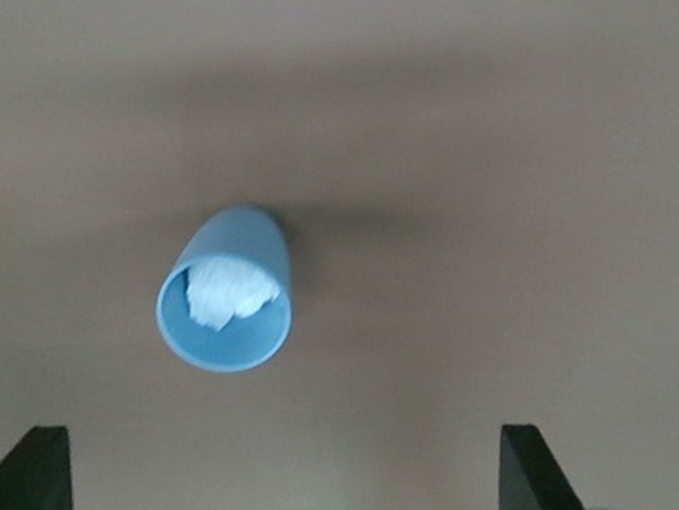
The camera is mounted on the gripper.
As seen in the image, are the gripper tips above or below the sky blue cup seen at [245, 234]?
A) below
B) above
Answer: A) below
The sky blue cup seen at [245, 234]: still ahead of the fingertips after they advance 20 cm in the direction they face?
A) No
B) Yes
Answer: B) Yes
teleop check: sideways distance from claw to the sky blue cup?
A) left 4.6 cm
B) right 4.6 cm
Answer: A) left 4.6 cm
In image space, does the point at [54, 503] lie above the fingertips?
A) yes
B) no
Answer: B) no
